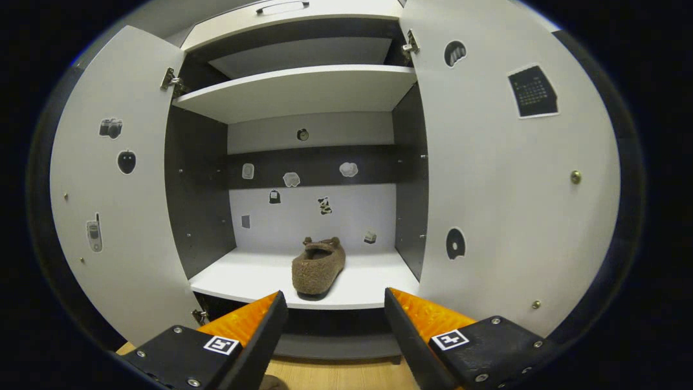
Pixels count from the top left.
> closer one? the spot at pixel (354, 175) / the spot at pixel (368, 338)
spot at pixel (368, 338)
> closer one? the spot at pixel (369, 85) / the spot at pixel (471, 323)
spot at pixel (471, 323)
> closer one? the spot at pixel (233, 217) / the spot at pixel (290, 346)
spot at pixel (290, 346)
